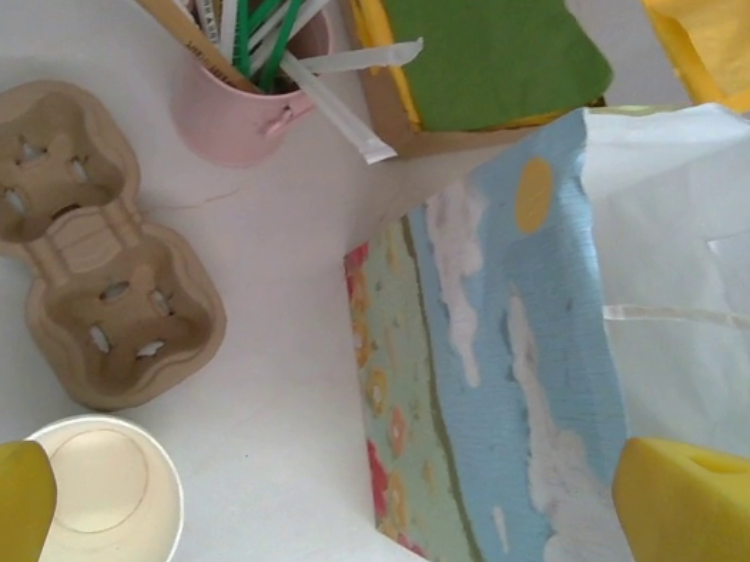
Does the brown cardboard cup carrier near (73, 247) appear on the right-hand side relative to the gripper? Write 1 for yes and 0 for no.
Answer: 0
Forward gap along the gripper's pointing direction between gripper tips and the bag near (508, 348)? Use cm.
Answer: 13.5
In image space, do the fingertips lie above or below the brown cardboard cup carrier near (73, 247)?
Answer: below
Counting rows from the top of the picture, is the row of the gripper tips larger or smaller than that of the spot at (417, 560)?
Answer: smaller
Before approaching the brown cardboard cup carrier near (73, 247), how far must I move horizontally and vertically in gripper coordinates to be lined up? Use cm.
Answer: left by 15.5, down by 6.8
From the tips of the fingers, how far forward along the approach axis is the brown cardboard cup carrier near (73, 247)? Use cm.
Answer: 24.0
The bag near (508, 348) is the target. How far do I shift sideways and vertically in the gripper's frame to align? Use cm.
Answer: right by 7.8, down by 6.9
